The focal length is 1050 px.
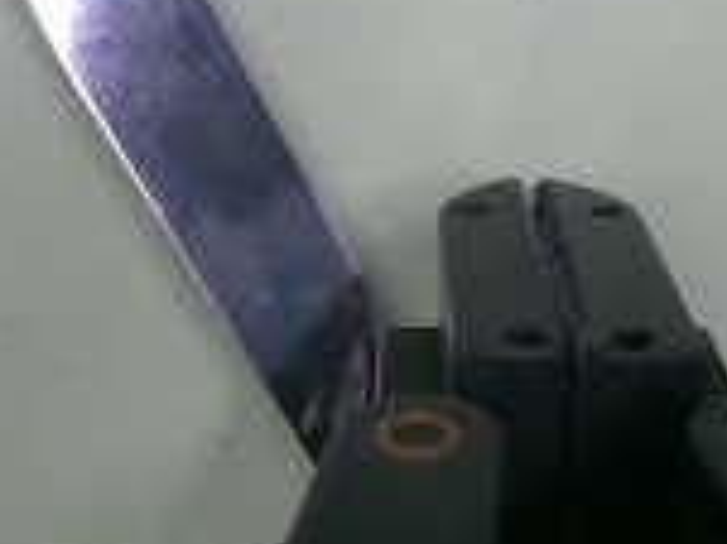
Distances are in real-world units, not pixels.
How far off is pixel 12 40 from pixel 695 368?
73mm

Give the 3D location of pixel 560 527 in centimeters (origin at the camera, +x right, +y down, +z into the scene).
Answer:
(1.5, 2.0, 8.0)

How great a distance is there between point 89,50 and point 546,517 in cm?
6.5

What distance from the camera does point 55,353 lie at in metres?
0.106

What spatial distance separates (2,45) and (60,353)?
31 mm

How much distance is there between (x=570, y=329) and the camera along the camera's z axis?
0.081m

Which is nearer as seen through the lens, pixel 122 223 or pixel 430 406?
pixel 430 406

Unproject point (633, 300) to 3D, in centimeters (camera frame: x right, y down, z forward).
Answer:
(2.2, 0.2, 8.2)

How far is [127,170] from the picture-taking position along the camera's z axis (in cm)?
10.7

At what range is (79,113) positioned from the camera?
0.107m

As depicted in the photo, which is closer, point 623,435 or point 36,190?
point 623,435

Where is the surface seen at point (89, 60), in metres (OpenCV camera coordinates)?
(-0.027, -0.021, 0.108)

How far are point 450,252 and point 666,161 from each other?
0.034 m

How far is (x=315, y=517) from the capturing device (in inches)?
2.62

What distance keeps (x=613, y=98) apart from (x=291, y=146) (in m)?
0.035

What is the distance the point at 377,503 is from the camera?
67 millimetres

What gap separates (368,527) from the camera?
2.56 inches

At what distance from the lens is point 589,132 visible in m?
0.111

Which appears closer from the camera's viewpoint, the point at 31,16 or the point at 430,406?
the point at 430,406

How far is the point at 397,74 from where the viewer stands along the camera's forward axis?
11.0cm
